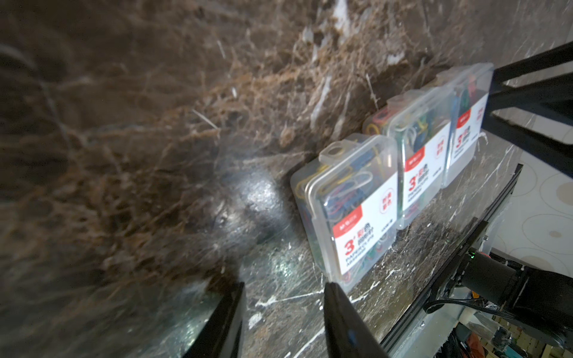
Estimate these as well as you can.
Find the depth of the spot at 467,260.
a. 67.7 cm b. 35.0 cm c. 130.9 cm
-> b. 35.0 cm
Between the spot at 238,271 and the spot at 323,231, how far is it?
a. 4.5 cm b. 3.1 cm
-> a. 4.5 cm
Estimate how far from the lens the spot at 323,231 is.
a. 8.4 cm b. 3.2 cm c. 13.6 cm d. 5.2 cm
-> a. 8.4 cm
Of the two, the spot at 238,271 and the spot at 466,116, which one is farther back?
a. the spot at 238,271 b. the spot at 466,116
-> b. the spot at 466,116
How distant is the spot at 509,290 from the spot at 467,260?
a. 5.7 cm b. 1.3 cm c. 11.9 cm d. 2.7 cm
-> a. 5.7 cm
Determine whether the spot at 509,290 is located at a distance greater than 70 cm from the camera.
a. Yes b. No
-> b. No
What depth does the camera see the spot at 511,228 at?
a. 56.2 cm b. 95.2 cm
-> a. 56.2 cm
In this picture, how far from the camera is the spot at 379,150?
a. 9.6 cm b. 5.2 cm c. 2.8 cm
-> a. 9.6 cm
